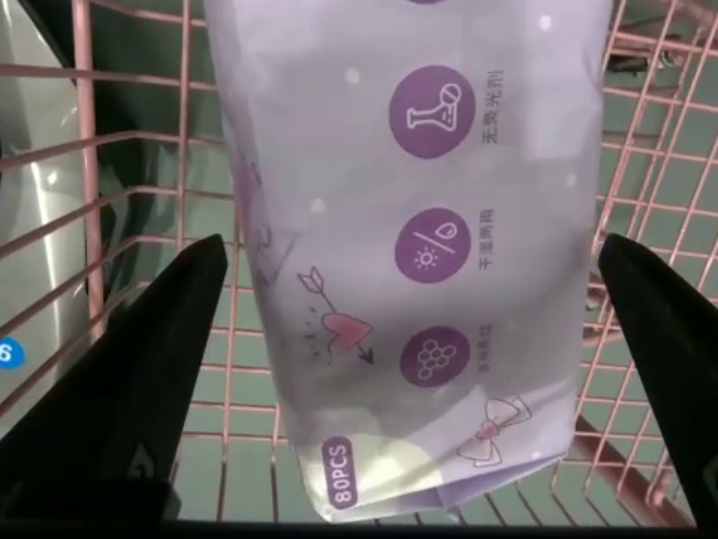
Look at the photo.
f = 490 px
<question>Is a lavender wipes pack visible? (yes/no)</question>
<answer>yes</answer>
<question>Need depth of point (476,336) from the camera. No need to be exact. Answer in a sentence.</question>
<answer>It's roughly 13 cm from the lens.</answer>
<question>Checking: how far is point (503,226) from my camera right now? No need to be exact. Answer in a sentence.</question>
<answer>Point (503,226) sits about 12 cm away.</answer>
